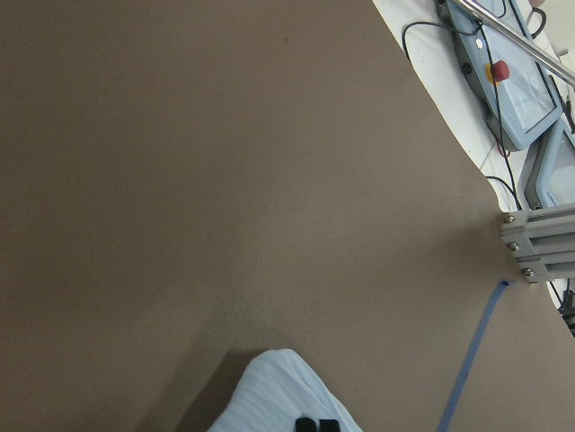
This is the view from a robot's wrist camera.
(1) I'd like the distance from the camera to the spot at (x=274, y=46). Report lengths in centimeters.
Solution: The camera is 27.6 cm from the spot at (x=274, y=46).
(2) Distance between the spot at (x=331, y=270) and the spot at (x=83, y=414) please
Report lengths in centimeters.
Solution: They're about 15.5 cm apart.
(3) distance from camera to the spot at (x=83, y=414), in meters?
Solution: Maybe 0.172 m.
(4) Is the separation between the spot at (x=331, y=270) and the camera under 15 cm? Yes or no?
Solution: No.
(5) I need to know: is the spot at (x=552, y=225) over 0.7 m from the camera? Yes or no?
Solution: No.
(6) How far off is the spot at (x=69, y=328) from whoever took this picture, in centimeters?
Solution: That's 17.6 cm.
